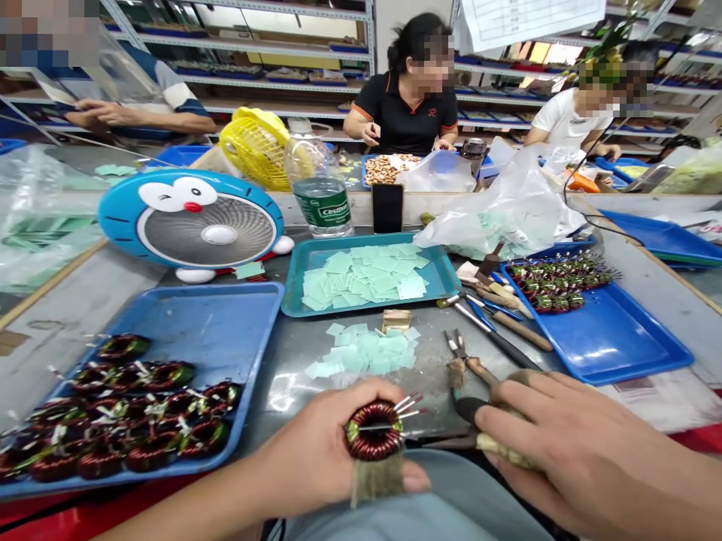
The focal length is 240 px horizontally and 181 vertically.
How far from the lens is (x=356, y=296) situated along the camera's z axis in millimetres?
489

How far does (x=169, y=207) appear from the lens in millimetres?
423

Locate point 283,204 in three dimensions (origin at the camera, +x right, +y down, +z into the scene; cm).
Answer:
(-17.9, -21.5, 63.8)

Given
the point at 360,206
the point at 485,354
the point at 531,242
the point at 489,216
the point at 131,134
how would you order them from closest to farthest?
1. the point at 485,354
2. the point at 531,242
3. the point at 489,216
4. the point at 360,206
5. the point at 131,134

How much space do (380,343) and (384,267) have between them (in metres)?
0.207

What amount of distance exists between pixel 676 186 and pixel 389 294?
1040 mm

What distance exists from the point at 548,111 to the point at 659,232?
2.718 ft

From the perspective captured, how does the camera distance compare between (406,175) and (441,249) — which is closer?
(441,249)

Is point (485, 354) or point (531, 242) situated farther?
point (531, 242)

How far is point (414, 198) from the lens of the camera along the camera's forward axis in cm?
57.3

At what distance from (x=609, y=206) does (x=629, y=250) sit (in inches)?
11.31

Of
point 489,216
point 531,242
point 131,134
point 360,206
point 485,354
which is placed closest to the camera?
point 485,354

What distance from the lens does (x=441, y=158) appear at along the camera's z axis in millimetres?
537

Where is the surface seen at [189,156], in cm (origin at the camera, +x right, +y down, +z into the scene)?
(-60.5, -55.5, 103.9)

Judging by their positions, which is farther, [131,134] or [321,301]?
[131,134]

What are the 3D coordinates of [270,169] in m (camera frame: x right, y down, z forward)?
(-0.209, -0.330, 0.649)

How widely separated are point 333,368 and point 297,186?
43.6 centimetres

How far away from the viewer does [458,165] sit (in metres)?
0.534

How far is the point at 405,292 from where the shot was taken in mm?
477

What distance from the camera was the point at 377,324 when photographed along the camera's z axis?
0.451m

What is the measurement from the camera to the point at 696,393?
29.4 centimetres

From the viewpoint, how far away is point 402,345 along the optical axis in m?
0.409

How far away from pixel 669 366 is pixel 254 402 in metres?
0.724
